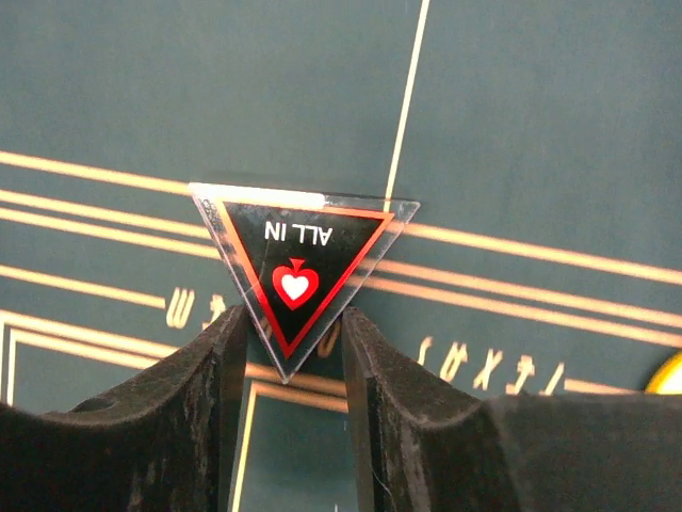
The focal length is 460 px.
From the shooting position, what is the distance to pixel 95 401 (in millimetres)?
76

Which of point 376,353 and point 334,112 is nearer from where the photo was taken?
point 376,353

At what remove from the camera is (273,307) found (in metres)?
0.143

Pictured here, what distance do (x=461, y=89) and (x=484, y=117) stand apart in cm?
1.1

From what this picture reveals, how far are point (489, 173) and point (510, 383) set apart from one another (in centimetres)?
6.8

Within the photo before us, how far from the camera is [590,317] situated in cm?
14.8

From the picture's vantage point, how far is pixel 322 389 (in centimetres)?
15.6

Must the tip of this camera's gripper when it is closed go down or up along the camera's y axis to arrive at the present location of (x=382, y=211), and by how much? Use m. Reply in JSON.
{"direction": "up", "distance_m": 0.033}

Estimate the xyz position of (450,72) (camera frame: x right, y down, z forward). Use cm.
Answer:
(3.2, -5.4, 13.8)

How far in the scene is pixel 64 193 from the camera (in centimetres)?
15.0

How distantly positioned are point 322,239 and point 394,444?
8.6 centimetres

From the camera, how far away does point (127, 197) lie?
0.490 feet

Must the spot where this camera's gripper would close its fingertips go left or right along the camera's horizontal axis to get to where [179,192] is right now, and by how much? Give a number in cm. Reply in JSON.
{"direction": "left", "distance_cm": 3.8}

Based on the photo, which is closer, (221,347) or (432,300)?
(221,347)

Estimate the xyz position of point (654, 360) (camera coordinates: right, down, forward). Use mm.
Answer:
(98, 32, 149)

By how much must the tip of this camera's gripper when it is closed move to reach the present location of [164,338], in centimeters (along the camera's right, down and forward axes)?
(-4.7, 0.9, 0.8)

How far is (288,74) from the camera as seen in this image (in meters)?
0.141

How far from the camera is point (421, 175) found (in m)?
0.144

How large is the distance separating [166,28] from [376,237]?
92 millimetres

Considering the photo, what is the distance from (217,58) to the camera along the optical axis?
14.1 centimetres

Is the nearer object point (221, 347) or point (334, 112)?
point (221, 347)

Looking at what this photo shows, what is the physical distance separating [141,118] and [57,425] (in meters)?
0.127

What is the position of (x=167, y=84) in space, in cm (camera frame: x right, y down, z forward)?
(-5.5, -5.4, 14.3)

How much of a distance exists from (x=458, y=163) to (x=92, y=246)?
0.406ft

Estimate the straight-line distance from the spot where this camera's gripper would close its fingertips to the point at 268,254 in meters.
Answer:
0.023
